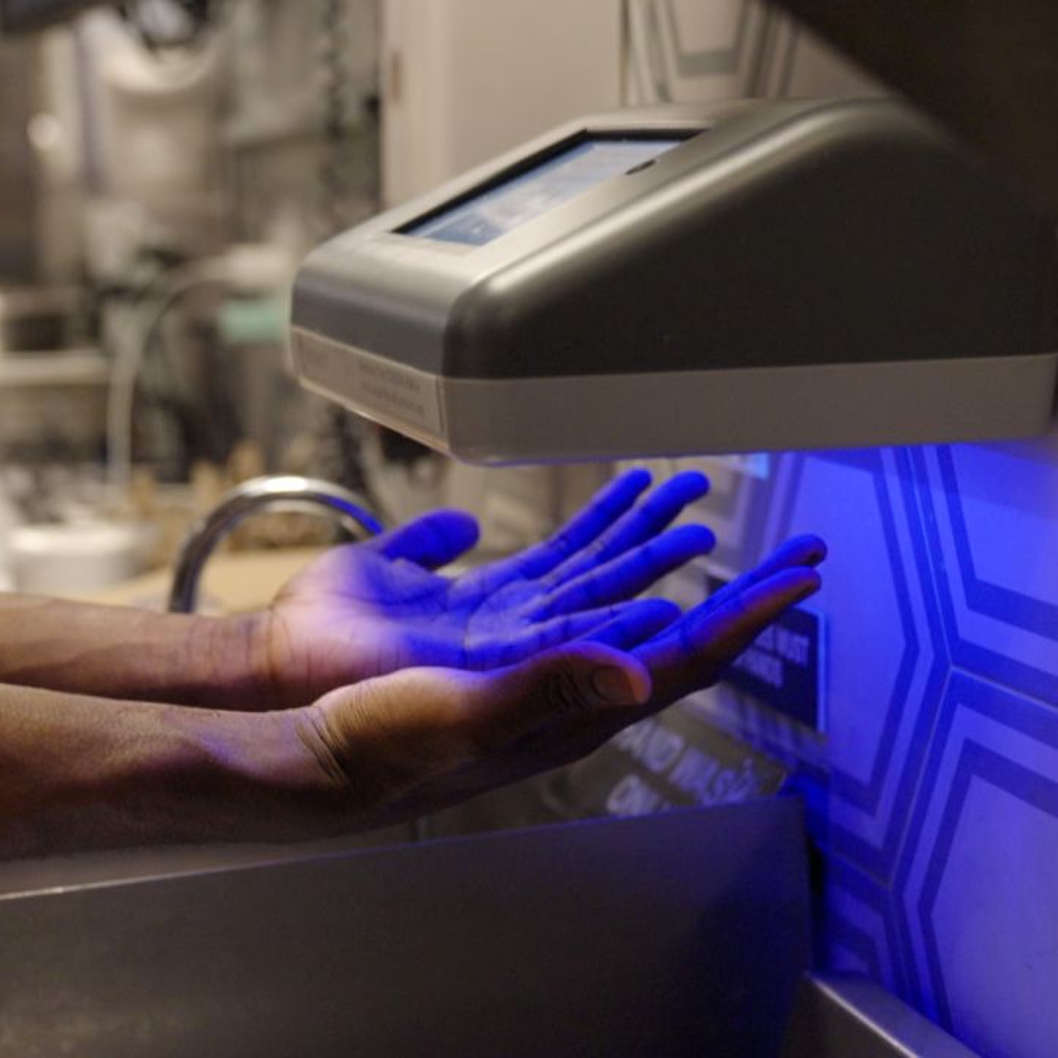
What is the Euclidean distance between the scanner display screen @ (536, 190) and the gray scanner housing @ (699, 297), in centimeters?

The distance is about 12.8 centimeters.

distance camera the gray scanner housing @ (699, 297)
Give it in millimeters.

957 millimeters or so.

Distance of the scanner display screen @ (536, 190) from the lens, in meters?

Somewhere near 1.063 meters.

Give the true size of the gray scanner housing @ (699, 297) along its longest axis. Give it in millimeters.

It measures roughly 261 millimeters.

